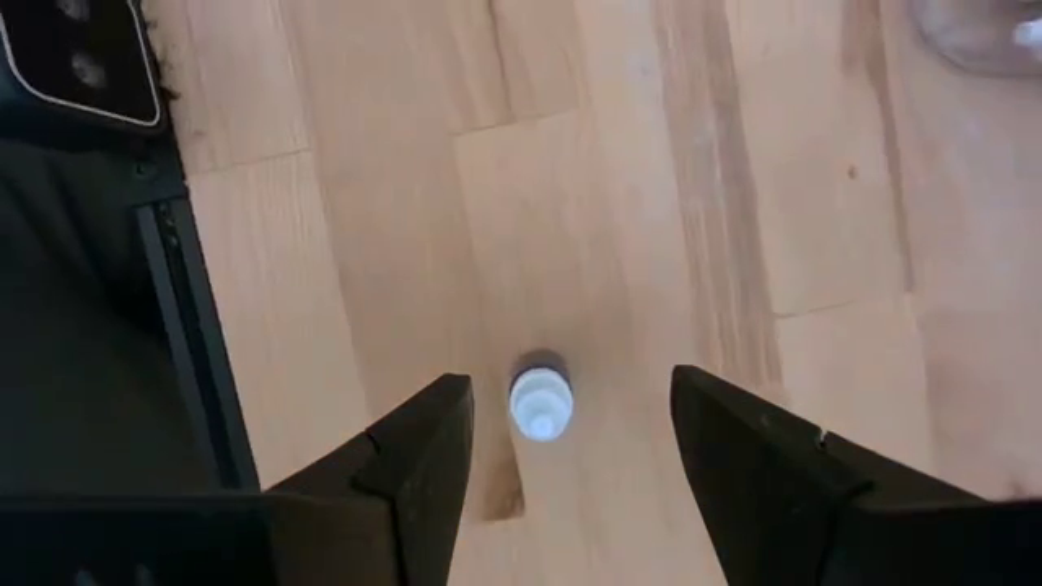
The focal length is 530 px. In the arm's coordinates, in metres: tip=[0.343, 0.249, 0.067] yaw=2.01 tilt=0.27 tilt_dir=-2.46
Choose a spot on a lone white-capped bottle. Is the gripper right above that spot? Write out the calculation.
Lone white-capped bottle: pixel (541, 404)
Spot straight below the gripper: (568, 332)
Offset right in the picture ≈ -0.008 m
Offset up in the picture ≈ -0.016 m
Picture right, in the arm's axes = (cos(yaw), sin(yaw)) = (cos(2.01), sin(2.01)) = (-0.425, 0.905)
Picture up, in the arm's axes = (-sin(yaw), cos(yaw)) = (-0.905, -0.425)
Move = offset right · picture right + offset up · picture up = -0.008 · (-0.425, 0.905) + (-0.016) · (-0.905, -0.425) = (0.018, 0.000) m
New position = tip + move = (0.343, 0.249) + (0.018, 0.000) = (0.361, 0.249) m
Distance to move = √(0.018² + 0.000²) = 0.018 m
Lined up (within 0.02 m)? 0.018 < 0.02, so yes
